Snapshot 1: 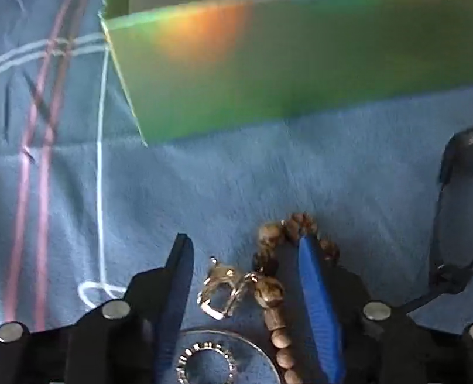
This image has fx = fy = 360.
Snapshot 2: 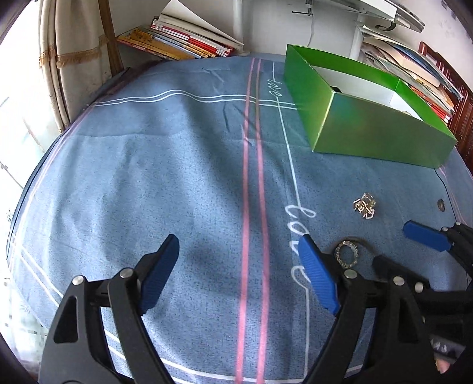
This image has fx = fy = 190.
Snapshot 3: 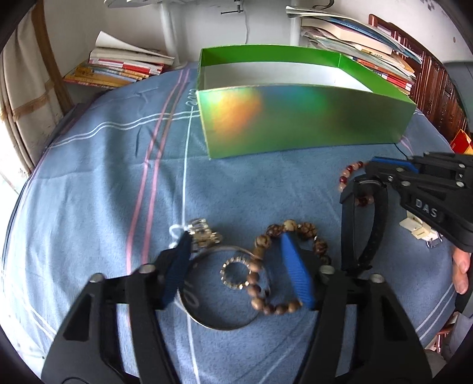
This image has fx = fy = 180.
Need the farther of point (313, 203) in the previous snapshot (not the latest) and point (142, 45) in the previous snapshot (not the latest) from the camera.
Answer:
Point (142, 45) in the previous snapshot (not the latest)
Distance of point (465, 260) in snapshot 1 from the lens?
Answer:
Around 0.138 metres
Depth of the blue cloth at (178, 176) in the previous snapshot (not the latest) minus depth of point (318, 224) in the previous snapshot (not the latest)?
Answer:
Around 0.027 metres
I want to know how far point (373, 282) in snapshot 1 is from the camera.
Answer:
Around 0.138 metres
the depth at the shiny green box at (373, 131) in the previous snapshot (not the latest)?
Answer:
Around 0.145 metres
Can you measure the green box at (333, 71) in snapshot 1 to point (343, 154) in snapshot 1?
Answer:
Around 0.040 metres
